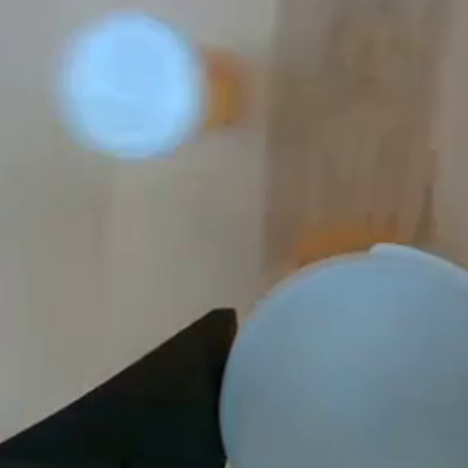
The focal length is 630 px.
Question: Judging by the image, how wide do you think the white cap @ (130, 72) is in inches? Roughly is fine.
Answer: I'd say 1 inch.

